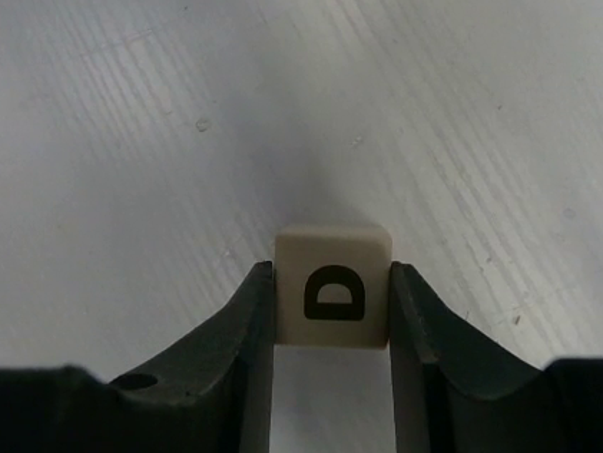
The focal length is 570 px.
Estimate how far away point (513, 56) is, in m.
0.17
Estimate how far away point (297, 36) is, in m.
0.17
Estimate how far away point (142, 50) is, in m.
0.17
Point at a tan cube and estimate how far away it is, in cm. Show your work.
Location: (333, 268)
Edges: (330, 344), (334, 227)
Size in pixels = √((334 − 330)² + (344 − 227)²) = 117 px
Actual size ≈ 3.0 cm
Distance = focal length × actual size / size in pixels = 570 × 3.0 / 117 = 14.6 cm
